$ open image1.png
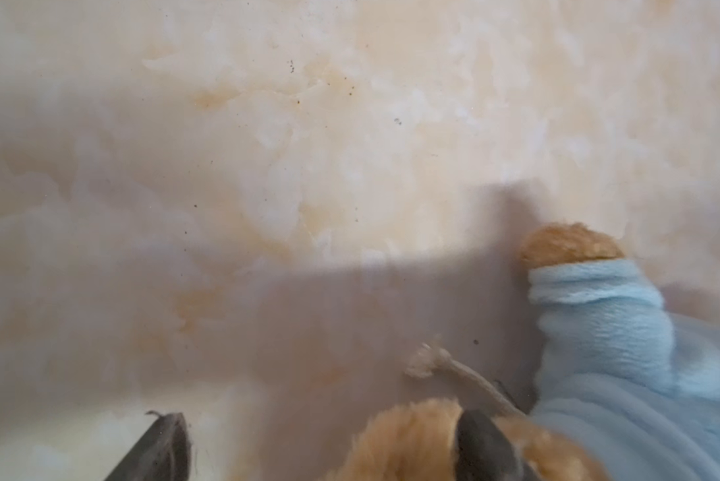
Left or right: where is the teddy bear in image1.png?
Right
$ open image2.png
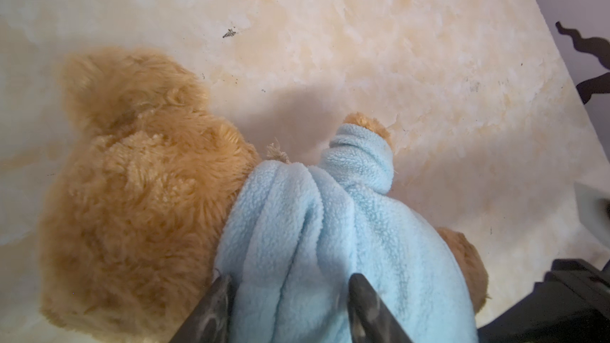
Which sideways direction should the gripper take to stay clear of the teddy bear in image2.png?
Right
